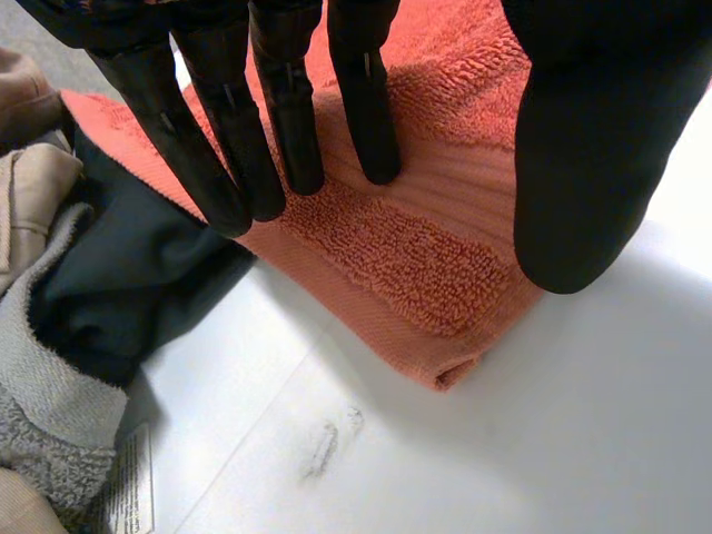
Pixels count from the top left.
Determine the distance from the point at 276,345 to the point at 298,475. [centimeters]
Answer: 5 cm
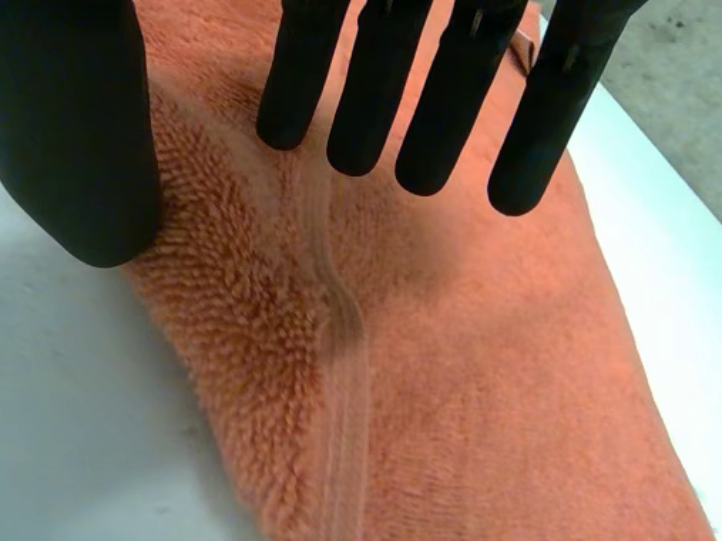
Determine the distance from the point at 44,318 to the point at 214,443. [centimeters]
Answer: 4 cm
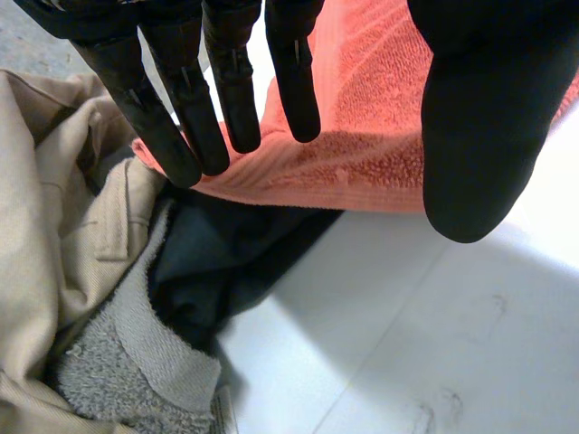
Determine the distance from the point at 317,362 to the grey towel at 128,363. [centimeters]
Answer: 7 cm
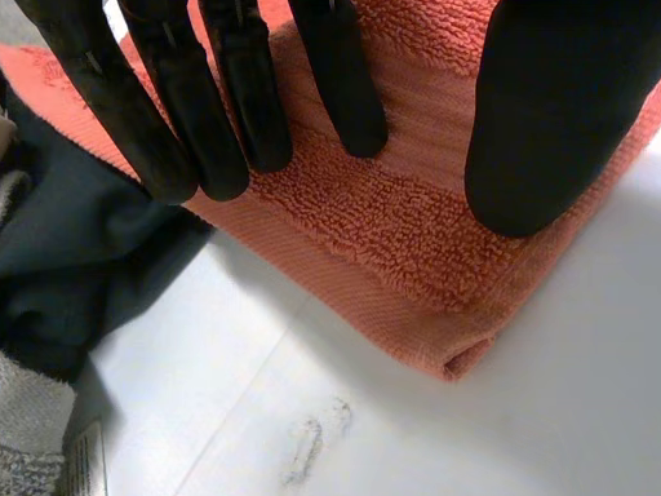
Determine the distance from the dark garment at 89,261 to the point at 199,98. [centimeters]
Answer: 10 cm
